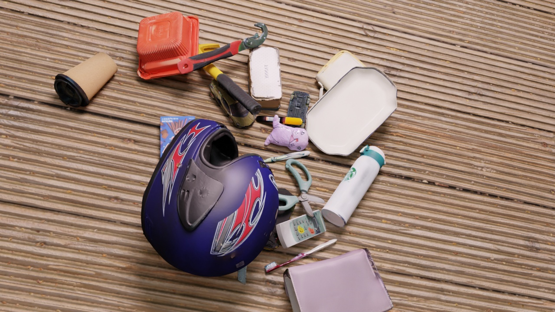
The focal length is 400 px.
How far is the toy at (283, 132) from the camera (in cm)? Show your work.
Edge pixels: (271, 131), (307, 145)
True size across the view ≈ 10.0 cm
Size in the image = √((307 − 271)² + (145 − 131)²) = 39 px
Depth = focal length × true size / size in the image = 400 × 10.0 / 39 = 102.6 cm
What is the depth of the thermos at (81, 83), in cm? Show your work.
Edge pixels: (58, 97), (116, 66)
True size across the view ≈ 16.0 cm
Size in the image = √((116 − 58)² + (97 − 66)²) = 66 px
Depth = focal length × true size / size in the image = 400 × 16.0 / 66 = 97.0 cm
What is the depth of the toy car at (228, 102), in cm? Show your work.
Edge pixels: (209, 85), (252, 124)
True size across the view ≈ 15.1 cm
Size in the image = √((252 − 209)² + (124 − 85)²) = 58 px
Depth = focal length × true size / size in the image = 400 × 15.1 / 58 = 104.1 cm
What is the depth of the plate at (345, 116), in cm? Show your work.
Edge pixels: (314, 145), (387, 76)
True size across the view ≈ 26.4 cm
Size in the image = √((387 − 314)² + (145 − 76)²) = 100 px
Depth = focal length × true size / size in the image = 400 × 26.4 / 100 = 105.6 cm
